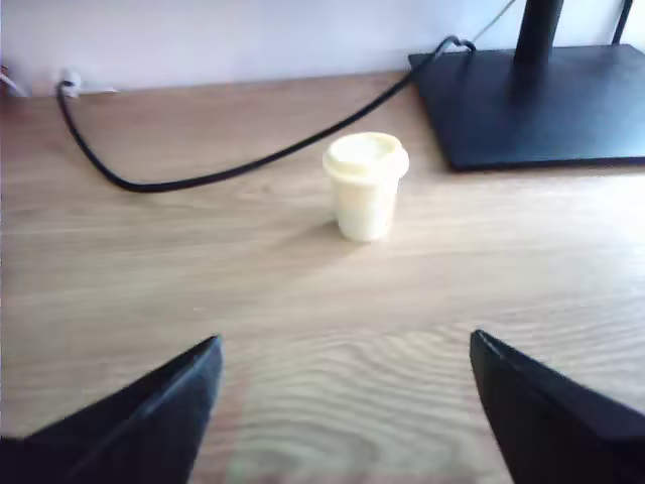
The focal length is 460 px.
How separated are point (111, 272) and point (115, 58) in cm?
22.8

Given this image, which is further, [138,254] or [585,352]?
[138,254]

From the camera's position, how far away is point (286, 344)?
0.559 ft

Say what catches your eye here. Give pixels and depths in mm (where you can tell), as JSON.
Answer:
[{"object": "flat stand", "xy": [544, 101], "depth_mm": 301}, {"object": "cream-white coffee capsule", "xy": [366, 186], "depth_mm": 186}, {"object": "black cable", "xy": [232, 171]}]

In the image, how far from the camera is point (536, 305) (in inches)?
7.06

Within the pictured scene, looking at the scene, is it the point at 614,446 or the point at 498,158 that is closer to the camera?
the point at 614,446

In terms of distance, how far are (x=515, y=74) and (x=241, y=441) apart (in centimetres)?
31.5

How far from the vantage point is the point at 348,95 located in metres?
0.346

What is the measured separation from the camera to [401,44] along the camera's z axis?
1.233 feet

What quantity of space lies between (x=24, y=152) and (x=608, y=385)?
13.39 inches

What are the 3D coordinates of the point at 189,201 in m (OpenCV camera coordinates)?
(-0.071, -0.022, 0.246)

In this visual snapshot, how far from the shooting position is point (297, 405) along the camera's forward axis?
151mm

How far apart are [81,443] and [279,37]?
1.129 feet

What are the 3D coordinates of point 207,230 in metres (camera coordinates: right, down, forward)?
(-0.056, -0.006, 0.226)

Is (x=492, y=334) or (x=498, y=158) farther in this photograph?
(x=498, y=158)

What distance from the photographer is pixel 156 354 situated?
17.0 centimetres

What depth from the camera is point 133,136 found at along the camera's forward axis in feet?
1.014

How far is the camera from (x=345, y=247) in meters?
0.211
